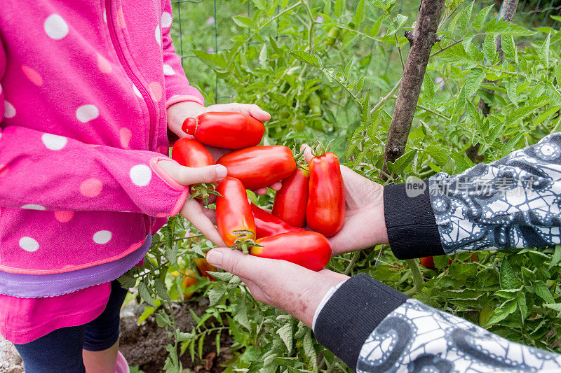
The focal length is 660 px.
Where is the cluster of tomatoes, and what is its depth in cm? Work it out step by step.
Pixel: (260, 172)
Edge pixels: (184, 122), (330, 246)
Apparent size = sqrt((330 - 184)^2 + (246 - 122)^2) = 192 px
Physical size ≈ 24.2 cm
Depth = focal length * physical size / apparent size = 660 * 24.2 / 192 = 83.2 cm
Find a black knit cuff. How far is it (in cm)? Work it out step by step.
Pixel: (355, 315)
Edge pixels: (327, 348), (382, 283)
Apparent size = sqrt((382 - 327)^2 + (348 - 283)^2) = 85 px
Physical size ≈ 9.1 cm
Depth = focal length * physical size / apparent size = 660 * 9.1 / 85 = 70.7 cm
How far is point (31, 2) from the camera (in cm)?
67.6
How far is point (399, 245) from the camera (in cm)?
83.1
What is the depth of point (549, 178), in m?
0.761
